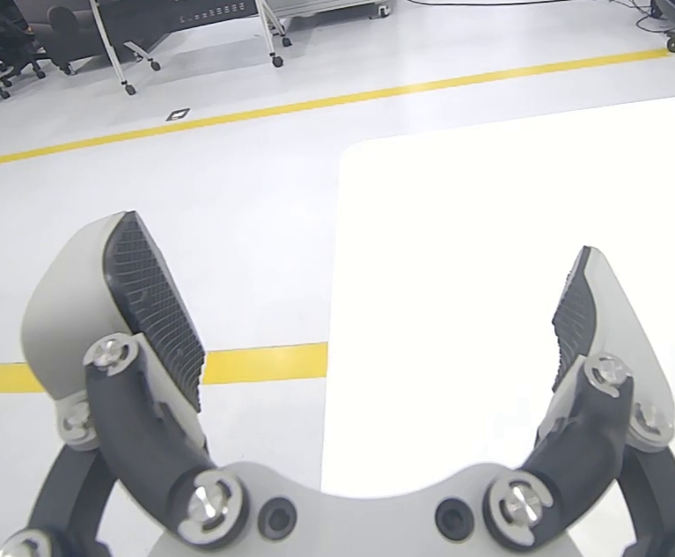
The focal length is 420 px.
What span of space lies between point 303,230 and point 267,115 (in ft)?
3.30

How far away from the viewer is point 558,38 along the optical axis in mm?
2068

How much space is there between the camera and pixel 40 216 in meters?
2.15

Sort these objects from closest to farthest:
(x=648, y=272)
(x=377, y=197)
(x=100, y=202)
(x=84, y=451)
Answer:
(x=84, y=451)
(x=648, y=272)
(x=377, y=197)
(x=100, y=202)

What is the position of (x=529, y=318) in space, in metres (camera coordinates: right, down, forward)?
(0.144, 0.031, 0.310)

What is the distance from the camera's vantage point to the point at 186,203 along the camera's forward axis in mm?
1926

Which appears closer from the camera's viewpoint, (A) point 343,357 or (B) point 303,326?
(A) point 343,357

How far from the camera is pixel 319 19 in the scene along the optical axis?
313.7cm

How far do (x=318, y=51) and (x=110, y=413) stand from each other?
10.104 ft

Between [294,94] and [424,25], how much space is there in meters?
1.06

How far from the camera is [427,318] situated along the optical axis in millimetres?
332

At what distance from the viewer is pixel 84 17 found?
11.051 ft

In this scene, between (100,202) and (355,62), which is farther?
(355,62)

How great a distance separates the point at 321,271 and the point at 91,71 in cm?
347.4

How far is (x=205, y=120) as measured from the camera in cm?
242.2

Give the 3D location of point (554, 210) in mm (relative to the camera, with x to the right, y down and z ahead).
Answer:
(200, -61, 367)

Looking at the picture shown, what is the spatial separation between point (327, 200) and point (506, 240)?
54.31 inches

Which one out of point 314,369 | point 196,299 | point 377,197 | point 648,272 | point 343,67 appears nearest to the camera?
point 648,272

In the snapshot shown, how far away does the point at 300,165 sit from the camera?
189.8cm

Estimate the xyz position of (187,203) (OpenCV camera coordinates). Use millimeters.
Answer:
(-680, -338, 1925)

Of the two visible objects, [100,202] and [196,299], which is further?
[100,202]

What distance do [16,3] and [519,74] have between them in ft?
14.28

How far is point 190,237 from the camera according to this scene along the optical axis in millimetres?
1760
